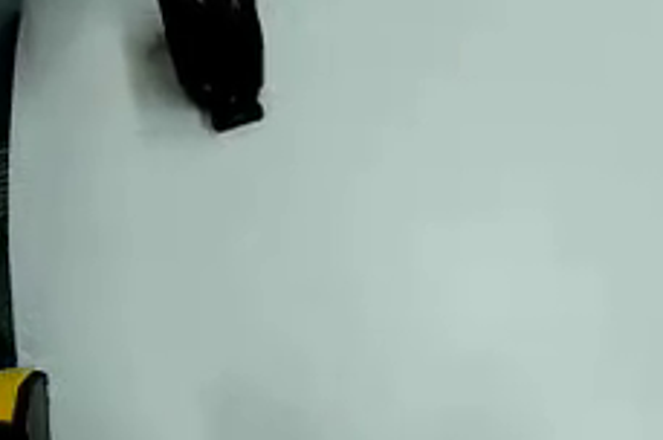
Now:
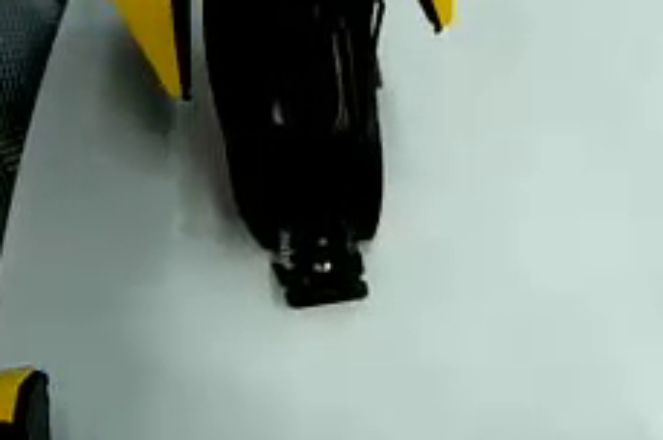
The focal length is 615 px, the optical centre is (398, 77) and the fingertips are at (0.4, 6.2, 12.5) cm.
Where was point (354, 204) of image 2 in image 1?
[250, 72]
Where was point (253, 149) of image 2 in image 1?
[181, 25]
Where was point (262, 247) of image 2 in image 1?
[193, 103]
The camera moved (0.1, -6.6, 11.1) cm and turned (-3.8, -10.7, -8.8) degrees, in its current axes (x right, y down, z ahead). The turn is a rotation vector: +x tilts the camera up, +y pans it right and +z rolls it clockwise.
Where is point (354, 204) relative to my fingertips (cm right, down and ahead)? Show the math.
In image 1: (250, 72)
Lens distortion: small
Without the rotation = (250, 72) rotated by (3.8, 10.7, 8.8) degrees = (372, 18)
Disparity in y = 18 - 204 = -186 px
Pixels from centre = 18 - 77 = -59 px
Depth = (focal length * move down - pixels from centre * move ahead) / disparity = (615 * (-6.6) - (-59) * 11.1) / (-186) = (-4059 - (-654.9)) / (-186) = -3404.1 / (-186) = 18.3 cm
Right of the camera = (x - centre x) * depth / focal length = (354 - 398) * 18.3 / 615 = -1.3 cm
Down from the camera = (y - centre y) * depth / focal length = (204 - 77) * 18.3 / 615 = 3.8 cm
From the fingertips = (right, down, depth) - fingertips = (-1.3, 3.8, 18.3) - (0.4, 6.2, 12.5) = (-1.7, -2.4, 5.8) cm
If I closed now, would that point be between the fingertips? no
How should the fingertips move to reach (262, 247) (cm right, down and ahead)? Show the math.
In image 1: (193, 103)
Lens distortion: small
Without the rotation = (193, 103) rotated by (3.8, 10.7, 8.8) degrees = (316, 40)
Disparity in y = 40 - 247 = -207 px
Pixels from centre = 40 - 77 = -37 px
Depth = (focal length * move down - pixels from centre * move ahead) / disparity = (615 * (-6.6) - (-37) * 11.1) / (-207) = (-4059 - (-410.7)) / (-207) = -3648.3 / (-207) = 17.6 cm
Right of the camera ≈ -4.1 cm
Down from the camera ≈ 5.1 cm
From the fingertips = (right, down, depth) - fingertips = (-4.1, 5.1, 17.6) - (0.4, 6.2, 12.5) = (-4.5, -1.1, 5.1) cm
If I closed now, would that point be between the fingertips? no
